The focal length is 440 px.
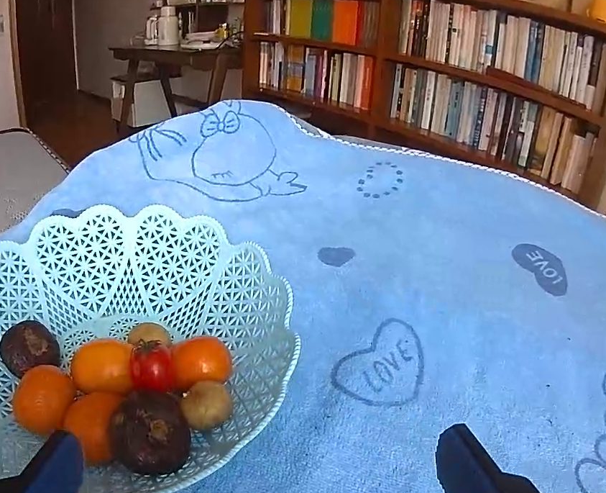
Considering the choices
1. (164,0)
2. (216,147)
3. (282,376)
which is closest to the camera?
(282,376)

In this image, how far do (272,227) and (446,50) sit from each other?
1272 mm

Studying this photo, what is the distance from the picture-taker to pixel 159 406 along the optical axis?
19.2 centimetres

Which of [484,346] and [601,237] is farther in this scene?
[601,237]

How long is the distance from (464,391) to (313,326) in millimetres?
115

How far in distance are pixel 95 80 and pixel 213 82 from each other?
10.705 feet

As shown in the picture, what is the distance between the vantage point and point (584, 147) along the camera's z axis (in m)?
1.093

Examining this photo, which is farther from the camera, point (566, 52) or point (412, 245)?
point (566, 52)

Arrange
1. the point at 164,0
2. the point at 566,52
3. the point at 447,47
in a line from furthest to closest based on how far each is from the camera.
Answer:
the point at 164,0 > the point at 447,47 > the point at 566,52

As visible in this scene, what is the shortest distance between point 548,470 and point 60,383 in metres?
0.291

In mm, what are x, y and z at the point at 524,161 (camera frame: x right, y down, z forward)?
(706, -286, 1275)

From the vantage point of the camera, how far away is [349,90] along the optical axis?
1.734 meters

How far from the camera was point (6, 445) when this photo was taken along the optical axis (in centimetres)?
17.7

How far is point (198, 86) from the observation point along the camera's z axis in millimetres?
2922

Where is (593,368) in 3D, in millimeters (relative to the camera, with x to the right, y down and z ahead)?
(237, 87, 291)

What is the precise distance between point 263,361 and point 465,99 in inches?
54.74

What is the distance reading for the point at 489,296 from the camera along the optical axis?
357 millimetres

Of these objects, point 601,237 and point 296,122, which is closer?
point 601,237

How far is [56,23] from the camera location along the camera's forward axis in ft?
14.683

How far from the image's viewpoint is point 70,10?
4.566 metres

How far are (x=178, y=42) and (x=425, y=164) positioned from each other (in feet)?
7.501

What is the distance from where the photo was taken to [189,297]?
29.9 cm

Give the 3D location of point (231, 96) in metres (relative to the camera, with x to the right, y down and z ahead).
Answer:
(-0.367, -0.808, 2.262)
